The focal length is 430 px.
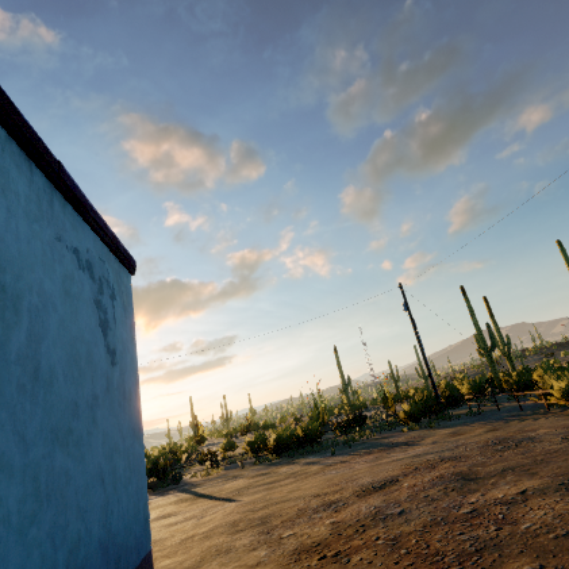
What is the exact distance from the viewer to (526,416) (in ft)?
63.2

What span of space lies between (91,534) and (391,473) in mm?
9447

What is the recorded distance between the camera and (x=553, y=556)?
487 cm

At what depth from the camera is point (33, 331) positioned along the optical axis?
12.8 ft

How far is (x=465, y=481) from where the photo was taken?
9.03m

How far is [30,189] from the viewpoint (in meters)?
4.20

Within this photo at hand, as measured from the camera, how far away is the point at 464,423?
21914mm

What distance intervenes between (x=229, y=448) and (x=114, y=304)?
37.8m

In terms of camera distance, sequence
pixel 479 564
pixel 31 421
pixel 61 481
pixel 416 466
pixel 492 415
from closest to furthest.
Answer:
pixel 31 421 → pixel 61 481 → pixel 479 564 → pixel 416 466 → pixel 492 415

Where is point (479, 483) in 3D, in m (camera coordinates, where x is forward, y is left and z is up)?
(8.72, -3.83, -3.79)

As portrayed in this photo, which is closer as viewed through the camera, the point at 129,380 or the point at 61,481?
the point at 61,481

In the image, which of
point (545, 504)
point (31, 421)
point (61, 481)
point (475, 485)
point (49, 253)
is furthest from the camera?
point (475, 485)

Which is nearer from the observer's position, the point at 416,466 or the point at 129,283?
the point at 129,283

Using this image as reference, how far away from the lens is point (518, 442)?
41.9ft

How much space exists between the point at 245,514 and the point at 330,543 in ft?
16.7

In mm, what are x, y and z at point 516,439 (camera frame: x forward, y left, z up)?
(13261, -7060, -4578)

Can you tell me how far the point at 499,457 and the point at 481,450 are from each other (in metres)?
1.59

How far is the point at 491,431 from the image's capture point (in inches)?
677

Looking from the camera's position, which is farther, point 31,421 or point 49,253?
point 49,253

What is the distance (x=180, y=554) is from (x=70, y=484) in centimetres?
651

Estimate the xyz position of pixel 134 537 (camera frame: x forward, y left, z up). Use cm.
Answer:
(584, 180, -302)

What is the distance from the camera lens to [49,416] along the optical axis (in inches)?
158

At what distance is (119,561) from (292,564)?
295cm
